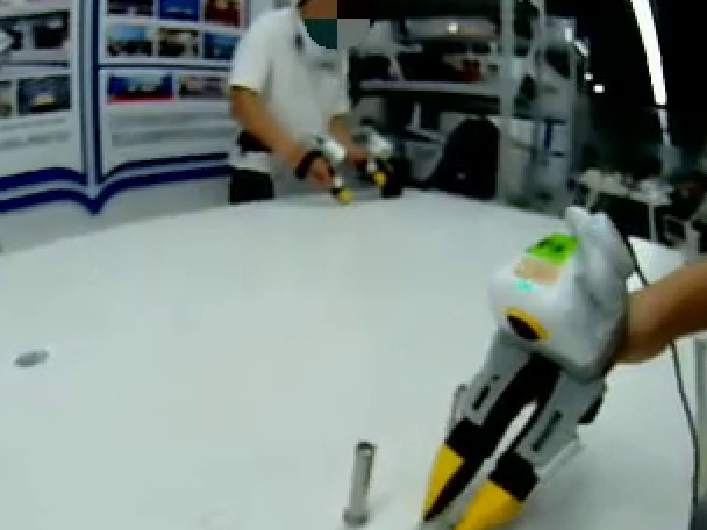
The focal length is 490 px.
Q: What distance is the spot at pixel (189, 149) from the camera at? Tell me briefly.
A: Roughly 251.9 cm.
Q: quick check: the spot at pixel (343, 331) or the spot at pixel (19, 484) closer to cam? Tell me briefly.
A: Closer: the spot at pixel (19, 484)
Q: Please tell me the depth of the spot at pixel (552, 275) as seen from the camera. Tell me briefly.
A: 24.0 cm or so.
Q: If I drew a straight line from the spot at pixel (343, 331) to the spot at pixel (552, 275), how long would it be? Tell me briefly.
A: 35.2 cm or so.
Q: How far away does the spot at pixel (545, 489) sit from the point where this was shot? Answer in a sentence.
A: That's 31.8 cm.
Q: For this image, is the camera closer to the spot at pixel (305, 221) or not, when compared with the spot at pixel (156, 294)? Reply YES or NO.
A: NO
